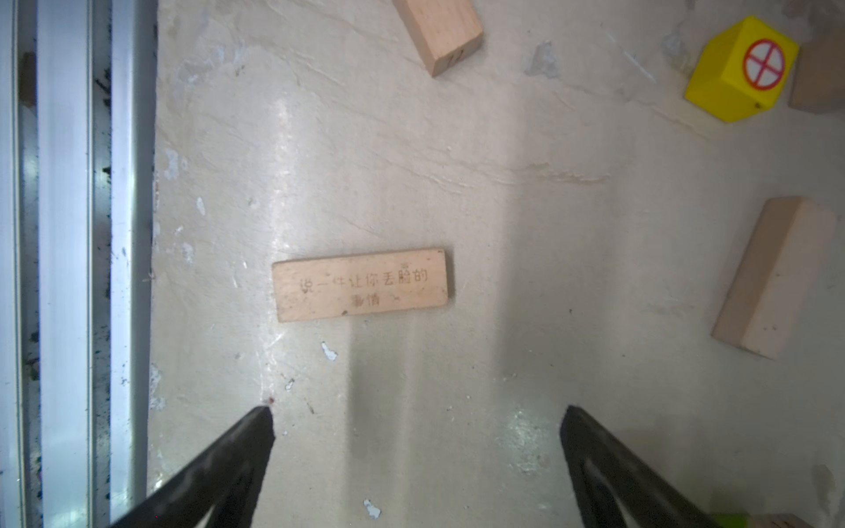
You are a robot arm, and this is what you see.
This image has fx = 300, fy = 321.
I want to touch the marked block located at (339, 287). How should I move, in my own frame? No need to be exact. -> left: 3 cm, up: 2 cm and forward: 5 cm
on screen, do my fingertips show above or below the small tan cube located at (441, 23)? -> below
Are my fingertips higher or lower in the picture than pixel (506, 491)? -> higher
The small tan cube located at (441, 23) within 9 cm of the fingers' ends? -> no
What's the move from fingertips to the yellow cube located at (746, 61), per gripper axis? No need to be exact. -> right: 15 cm, up: 10 cm and forward: 9 cm
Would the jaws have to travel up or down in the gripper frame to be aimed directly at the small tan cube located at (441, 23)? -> up
